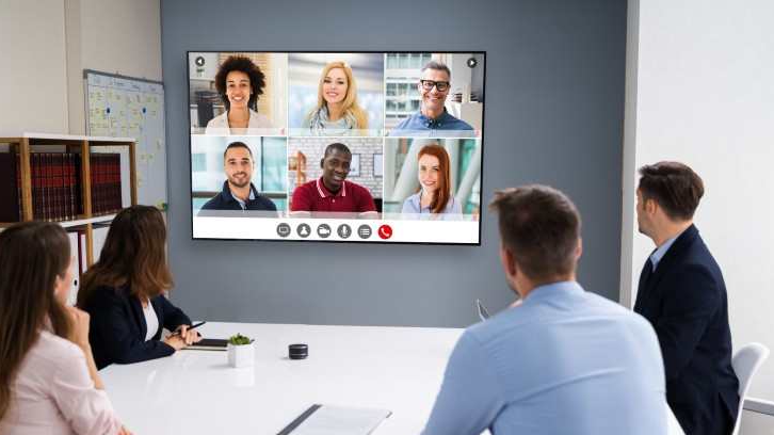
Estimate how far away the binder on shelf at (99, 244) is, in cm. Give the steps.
Endpoints: (108, 222), (95, 262)
True span ≈ 21.5 cm
Apparent span = sqrt((108 - 95)^2 + (262 - 222)^2) = 42 px
Focal length ≈ 920 px
Distance = focal length * true span / apparent span = 920 * 21.5 / 42 = 471.0 cm
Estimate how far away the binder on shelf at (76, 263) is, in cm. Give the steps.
Endpoints: (74, 231), (74, 304)
True span ≈ 35.2 cm
Apparent span = 304 - 231 = 73 px
Distance = focal length * true span / apparent span = 920 * 35.2 / 73 = 443.6 cm
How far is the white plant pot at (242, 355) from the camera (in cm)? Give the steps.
Endpoints: (227, 355), (255, 355)
True span ≈ 10.1 cm
Apparent span = 255 - 227 = 28 px
Distance = focal length * true span / apparent span = 920 * 10.1 / 28 = 331.9 cm
